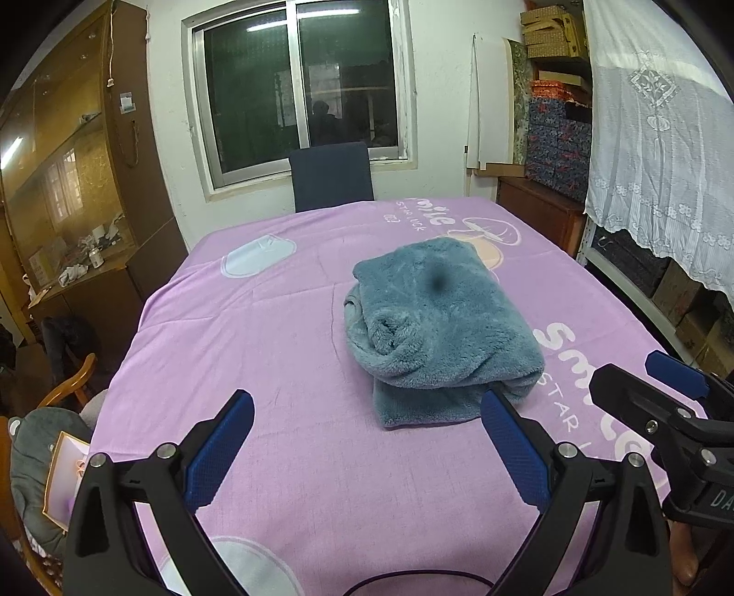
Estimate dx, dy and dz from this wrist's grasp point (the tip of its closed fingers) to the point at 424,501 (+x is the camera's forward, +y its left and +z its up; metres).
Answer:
(0.066, -0.048, -0.127)

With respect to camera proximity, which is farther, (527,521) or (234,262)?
(234,262)

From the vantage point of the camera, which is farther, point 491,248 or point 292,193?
point 292,193

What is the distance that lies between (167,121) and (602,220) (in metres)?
1.99

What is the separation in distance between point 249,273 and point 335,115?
120.0 centimetres

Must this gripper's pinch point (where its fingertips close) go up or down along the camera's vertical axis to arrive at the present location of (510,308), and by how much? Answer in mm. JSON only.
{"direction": "up", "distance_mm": 37}

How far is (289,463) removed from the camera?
0.23 metres

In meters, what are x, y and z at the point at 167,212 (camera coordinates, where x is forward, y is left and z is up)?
(1.151, 1.056, 0.521)

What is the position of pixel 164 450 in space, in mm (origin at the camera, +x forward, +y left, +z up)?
(61, 62, -43)

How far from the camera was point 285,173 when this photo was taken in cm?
134.3

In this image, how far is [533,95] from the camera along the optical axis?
0.98 meters

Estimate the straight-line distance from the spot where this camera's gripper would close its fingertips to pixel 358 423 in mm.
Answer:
154

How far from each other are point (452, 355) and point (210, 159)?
1621 millimetres

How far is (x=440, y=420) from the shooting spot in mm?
245

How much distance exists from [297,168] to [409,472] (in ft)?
4.46

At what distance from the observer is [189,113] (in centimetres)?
94.5

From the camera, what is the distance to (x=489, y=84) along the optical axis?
0.99m

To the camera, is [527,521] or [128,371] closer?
[527,521]

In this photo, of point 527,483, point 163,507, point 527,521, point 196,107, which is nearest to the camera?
point 163,507

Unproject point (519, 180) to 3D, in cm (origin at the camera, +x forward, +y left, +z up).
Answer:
(127.1, -83.9, 71.9)

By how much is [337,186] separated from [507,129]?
986 mm

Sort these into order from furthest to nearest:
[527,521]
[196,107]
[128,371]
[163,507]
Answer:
[196,107] → [128,371] → [527,521] → [163,507]

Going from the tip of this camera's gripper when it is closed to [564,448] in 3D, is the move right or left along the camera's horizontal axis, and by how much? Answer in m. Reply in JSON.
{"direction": "right", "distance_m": 0.061}

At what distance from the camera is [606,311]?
0.35 meters

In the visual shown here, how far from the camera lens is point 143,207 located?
37.23 inches

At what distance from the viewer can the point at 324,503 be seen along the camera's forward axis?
0.658 feet

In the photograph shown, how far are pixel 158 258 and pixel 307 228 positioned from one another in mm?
959
